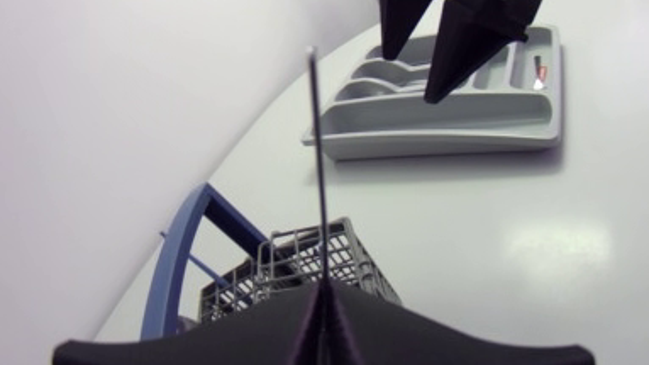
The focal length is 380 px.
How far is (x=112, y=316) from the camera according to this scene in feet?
1.975

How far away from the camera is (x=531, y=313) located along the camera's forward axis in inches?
10.76

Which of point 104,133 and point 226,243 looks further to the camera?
point 104,133

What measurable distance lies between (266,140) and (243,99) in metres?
0.179

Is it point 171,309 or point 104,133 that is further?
point 104,133

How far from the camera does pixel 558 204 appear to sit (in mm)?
330

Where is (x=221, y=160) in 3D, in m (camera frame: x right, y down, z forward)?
(-0.235, -0.050, 0.851)

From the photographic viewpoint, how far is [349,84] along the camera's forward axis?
633 mm

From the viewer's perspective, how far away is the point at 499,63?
53.1 cm

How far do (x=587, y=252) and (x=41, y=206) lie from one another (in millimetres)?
778

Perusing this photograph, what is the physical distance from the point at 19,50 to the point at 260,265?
24.47 inches

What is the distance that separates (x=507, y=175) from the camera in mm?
394

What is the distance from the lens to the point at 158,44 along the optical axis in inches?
28.36

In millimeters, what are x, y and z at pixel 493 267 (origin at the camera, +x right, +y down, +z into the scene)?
(157, 78, 325)

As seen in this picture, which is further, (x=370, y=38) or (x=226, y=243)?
(x=370, y=38)

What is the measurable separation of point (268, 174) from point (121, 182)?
0.962 feet

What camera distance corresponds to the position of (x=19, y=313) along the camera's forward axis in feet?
1.607

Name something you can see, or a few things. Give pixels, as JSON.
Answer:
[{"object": "thin metal utensil", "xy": [317, 148]}]
